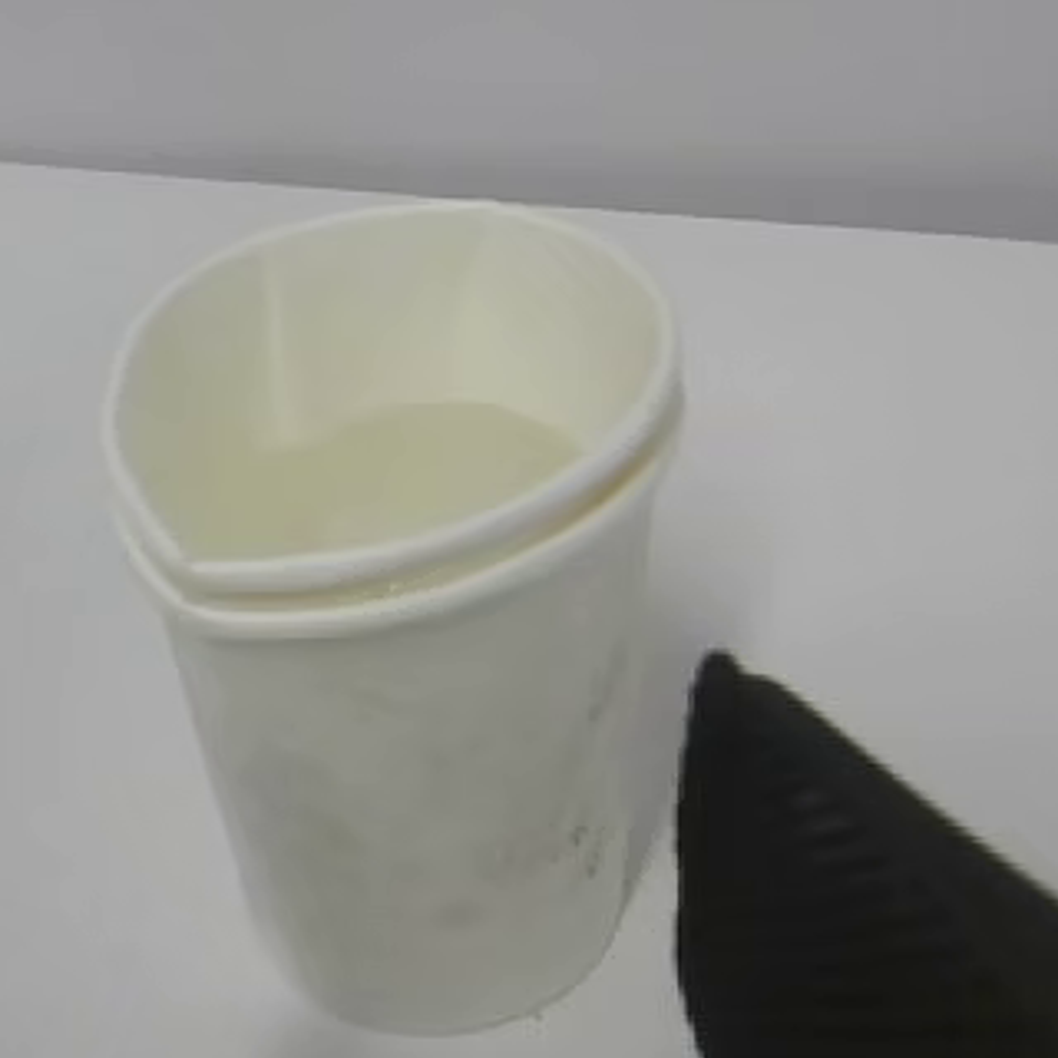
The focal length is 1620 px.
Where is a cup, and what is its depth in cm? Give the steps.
Pixel: (391, 428)
Endpoints: (391, 209), (391, 1029)
Size in the image = 1029 - 209 = 820 px
True size ≈ 10.8 cm
Depth = focal length * true size / size in the image = 1620 * 10.8 / 820 = 21.3 cm
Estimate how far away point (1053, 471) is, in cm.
29.4
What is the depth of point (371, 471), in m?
0.219
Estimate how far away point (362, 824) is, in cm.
18.5
